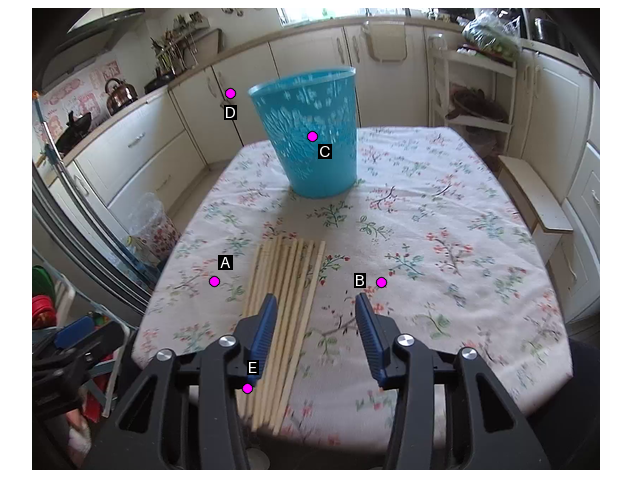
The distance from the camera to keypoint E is 65 millimetres.
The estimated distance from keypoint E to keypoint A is 198 millimetres.
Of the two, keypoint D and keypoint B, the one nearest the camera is keypoint B.
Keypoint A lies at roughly 238 millimetres from the camera.
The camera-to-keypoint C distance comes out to 218 millimetres.
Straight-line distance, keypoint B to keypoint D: 1298 millimetres.
